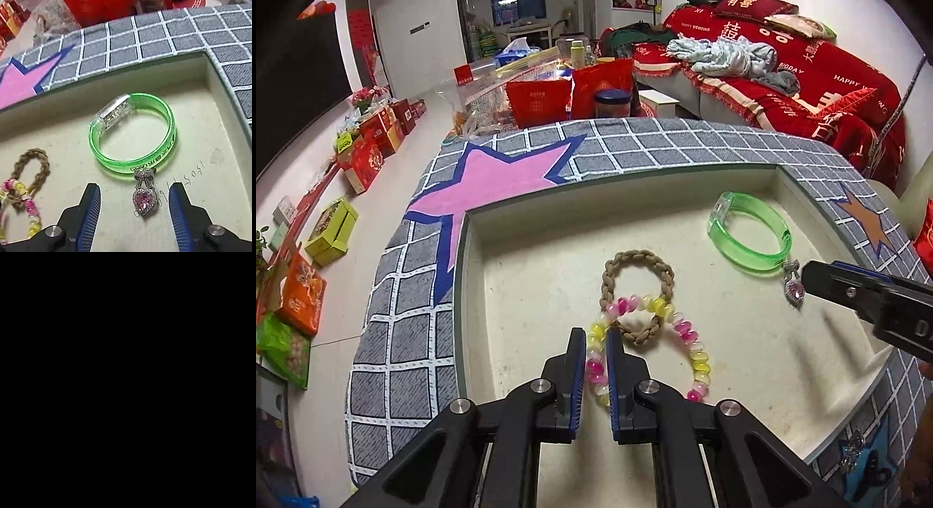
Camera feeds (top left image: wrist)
the heart pendant at (146, 200) grip opening ... 16 mm
the heart pendant at (146, 200) tip-to-tip length ... 33 mm
